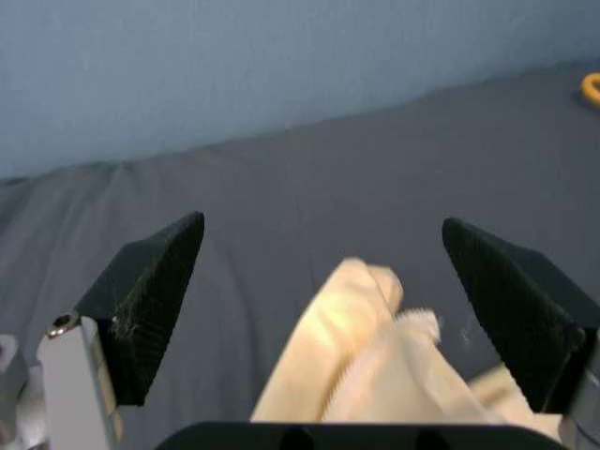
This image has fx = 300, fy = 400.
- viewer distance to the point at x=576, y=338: 0.07 meters.
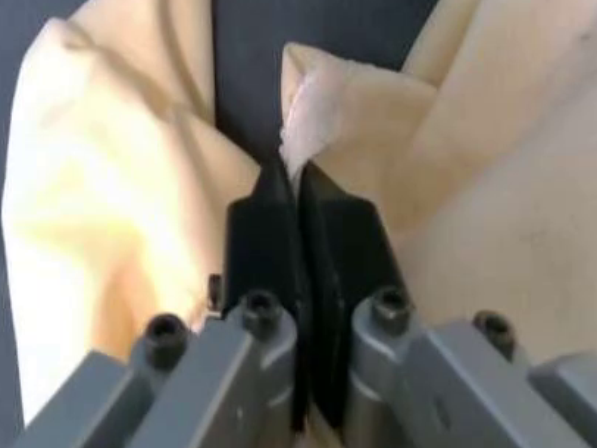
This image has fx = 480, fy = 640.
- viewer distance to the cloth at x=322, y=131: 0.13 meters.
